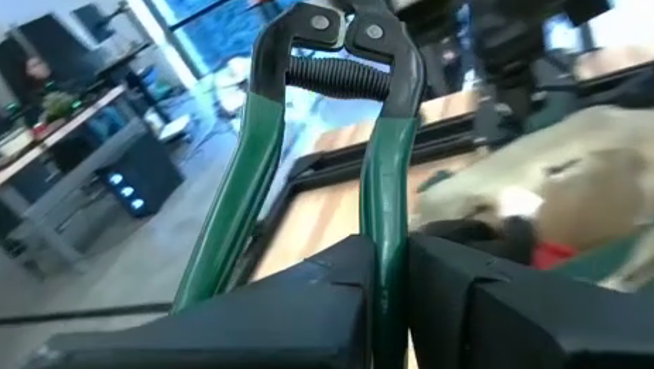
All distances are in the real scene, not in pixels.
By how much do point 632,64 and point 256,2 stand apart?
13.938ft

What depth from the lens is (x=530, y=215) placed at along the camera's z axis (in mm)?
285

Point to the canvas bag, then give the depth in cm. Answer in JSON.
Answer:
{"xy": [606, 188], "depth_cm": 32.9}

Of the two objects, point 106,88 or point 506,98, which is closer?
point 506,98

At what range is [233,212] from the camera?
0.360 feet

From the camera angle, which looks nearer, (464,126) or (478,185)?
(478,185)

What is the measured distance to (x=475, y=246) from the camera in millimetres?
278

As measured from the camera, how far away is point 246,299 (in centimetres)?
5.6

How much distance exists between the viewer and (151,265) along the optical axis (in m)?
2.825

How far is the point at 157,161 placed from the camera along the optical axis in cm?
364.8

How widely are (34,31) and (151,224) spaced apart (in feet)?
6.133

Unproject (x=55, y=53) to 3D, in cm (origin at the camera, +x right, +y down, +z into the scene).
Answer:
(-221.0, -107.2, 375.0)

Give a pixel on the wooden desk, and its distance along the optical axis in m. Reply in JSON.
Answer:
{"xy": [325, 225], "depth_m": 0.642}

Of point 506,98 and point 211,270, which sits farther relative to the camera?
point 506,98

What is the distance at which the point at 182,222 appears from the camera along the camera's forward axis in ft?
10.234

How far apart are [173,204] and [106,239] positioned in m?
0.594

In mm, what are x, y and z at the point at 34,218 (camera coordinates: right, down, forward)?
(-1986, 230, 3148)

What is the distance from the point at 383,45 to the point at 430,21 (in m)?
0.155

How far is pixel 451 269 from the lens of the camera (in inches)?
2.85
